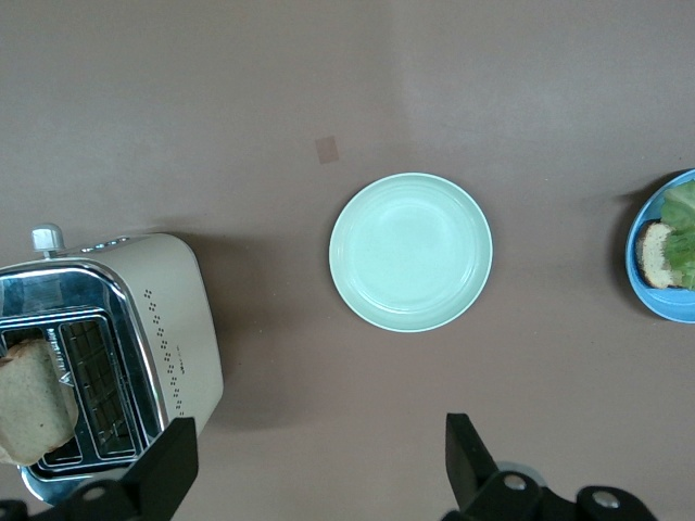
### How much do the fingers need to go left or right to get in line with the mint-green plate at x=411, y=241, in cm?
Right: 8.5 cm

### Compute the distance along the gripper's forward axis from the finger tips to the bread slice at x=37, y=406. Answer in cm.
20.5 cm

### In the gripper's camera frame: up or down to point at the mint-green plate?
Up

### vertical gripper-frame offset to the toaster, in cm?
Up: 0.7 cm

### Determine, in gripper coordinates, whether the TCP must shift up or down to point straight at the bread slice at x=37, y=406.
Down

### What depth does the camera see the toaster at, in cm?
36.5 cm

